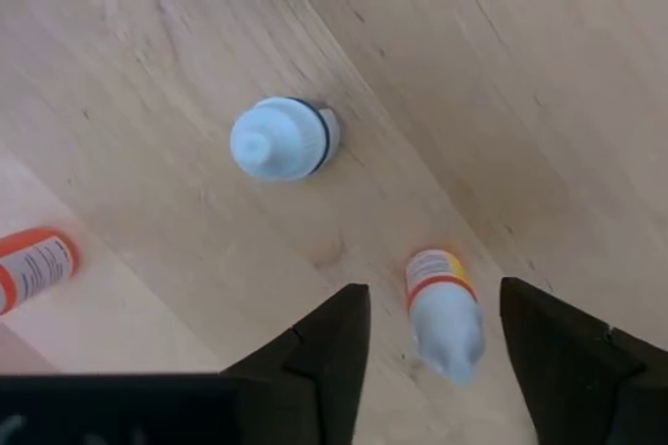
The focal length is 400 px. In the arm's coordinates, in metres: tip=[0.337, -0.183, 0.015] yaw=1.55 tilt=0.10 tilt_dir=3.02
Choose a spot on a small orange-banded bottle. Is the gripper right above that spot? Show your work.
Small orange-banded bottle: pixel (40, 258)
Where the gripper would land: (433, 291)
Error right in the picture ~ -0.113 m
Error up in the picture ~ 0.006 m
Picture right, in the arm's axes = (cos(yaw), sin(yaw)) = (cos(1.55), sin(1.55)) = (0.021, 1.000)
Picture up, in the arm's axes = (-sin(yaw), cos(yaw)) = (-1.000, 0.021)
Move = error right * picture right + error up * picture up = -0.113 * (0.021, 1.000) + 0.006 * (-1.000, 0.021) = (-0.008, -0.113) m
Goal = tip + move = (0.337, -0.183) + (-0.008, -0.113) = (0.329, -0.296) m
Length of the move = sqrt((-0.008)**2 + (-0.113)**2) = 0.113 m
Lined up (within 0.02 m)? 0.113 >= 0.02, so no
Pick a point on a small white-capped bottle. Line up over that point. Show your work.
Small white-capped bottle: pixel (443, 308)
Where the gripper would land: (433, 291)
Error right in the picture ~ 0.001 m
Error up in the picture ~ 0.001 m
Picture right, in the arm's axes = (cos(yaw), sin(yaw)) = (cos(1.55), sin(1.55)) = (0.021, 1.000)
Picture up, in the arm's axes = (-sin(yaw), cos(yaw)) = (-1.000, 0.021)
Move = error right * picture right + error up * picture up = 0.001 * (0.021, 1.000) + 0.001 * (-1.000, 0.021) = (-0.001, 0.001) m
Goal = tip + move = (0.337, -0.183) + (-0.001, 0.001) = (0.336, -0.182) m
Length of the move = sqrt((-0.001)**2 + 0.001**2) = 0.001 m
Lined up before the move (within 0.02 m)? 0.001 < 0.02, so yes
